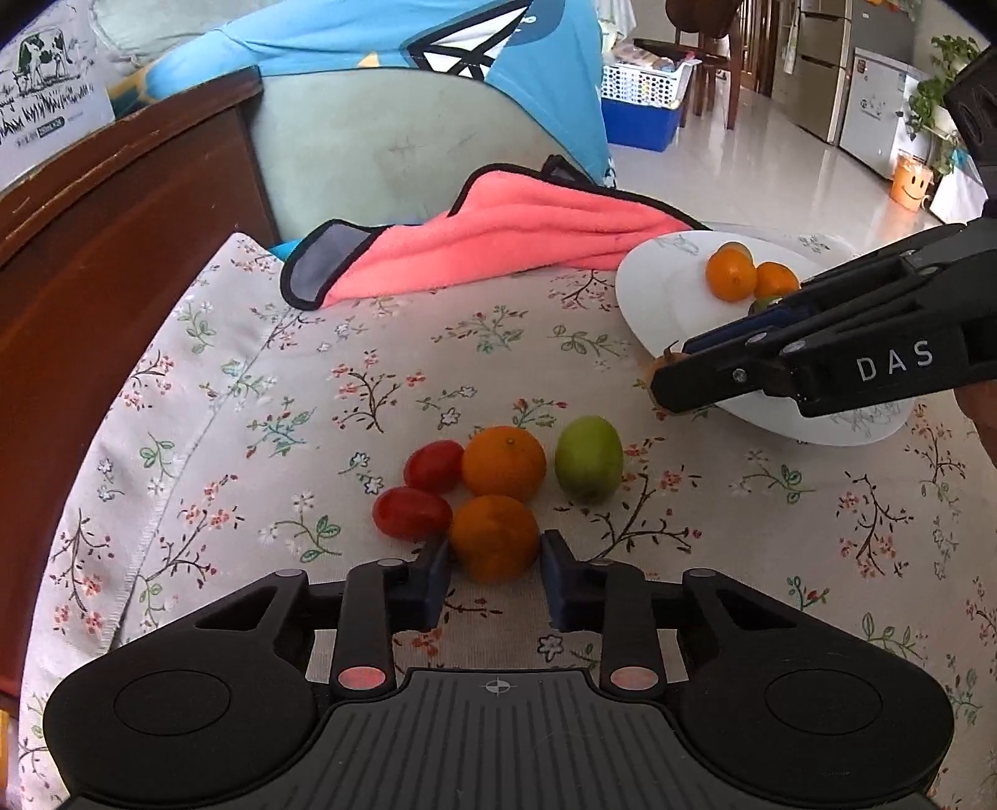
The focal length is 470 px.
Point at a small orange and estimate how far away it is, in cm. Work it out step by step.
Position in the image: (496, 539)
Endpoints: (494, 495), (494, 583)
Apparent size = 583 − 495 = 88 px
True size ≈ 2.8 cm
Distance = focal length × true size / apparent size = 470 × 2.8 / 88 = 15.0 cm
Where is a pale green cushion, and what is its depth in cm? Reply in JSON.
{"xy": [387, 144], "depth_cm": 33.7}
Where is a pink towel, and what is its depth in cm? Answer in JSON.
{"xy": [499, 243], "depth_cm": 29.4}
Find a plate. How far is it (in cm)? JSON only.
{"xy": [648, 300], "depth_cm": 25.3}
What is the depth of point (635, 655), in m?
0.066
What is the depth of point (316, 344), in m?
0.268
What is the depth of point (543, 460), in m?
0.175
